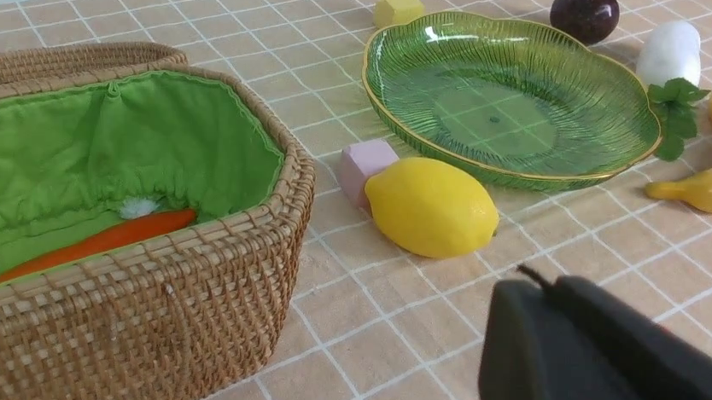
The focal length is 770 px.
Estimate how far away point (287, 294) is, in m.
0.428
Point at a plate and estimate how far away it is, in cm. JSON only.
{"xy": [504, 100], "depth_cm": 71.9}
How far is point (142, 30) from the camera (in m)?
0.767
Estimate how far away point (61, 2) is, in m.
0.794
